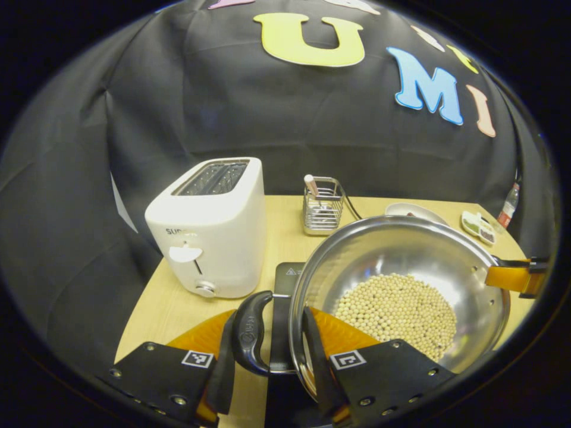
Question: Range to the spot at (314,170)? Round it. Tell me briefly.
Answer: The distance between the lens and the spot at (314,170) is 58 centimeters.

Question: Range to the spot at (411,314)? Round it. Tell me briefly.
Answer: The distance between the lens and the spot at (411,314) is 17 centimeters.

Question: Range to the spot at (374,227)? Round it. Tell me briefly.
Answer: The distance between the lens and the spot at (374,227) is 22 centimeters.

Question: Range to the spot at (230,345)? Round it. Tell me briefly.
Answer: The distance between the lens and the spot at (230,345) is 8 centimeters.

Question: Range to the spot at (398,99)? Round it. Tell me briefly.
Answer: The distance between the lens and the spot at (398,99) is 43 centimeters.

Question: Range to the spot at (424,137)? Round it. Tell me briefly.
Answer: The distance between the lens and the spot at (424,137) is 50 centimeters.

